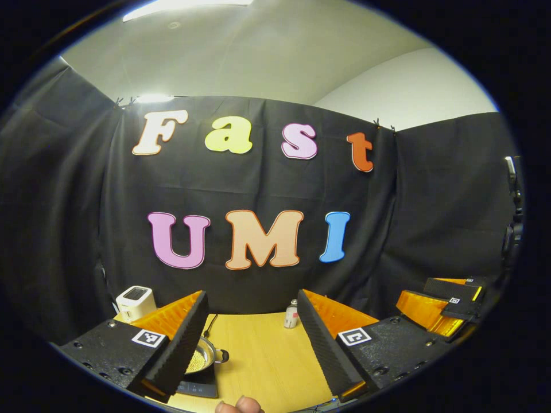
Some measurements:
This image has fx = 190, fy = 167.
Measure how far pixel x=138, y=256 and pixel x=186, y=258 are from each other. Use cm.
26.3

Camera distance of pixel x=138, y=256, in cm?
66.4

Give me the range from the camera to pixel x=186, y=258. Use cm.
72.0

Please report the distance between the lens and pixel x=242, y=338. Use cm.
57.5

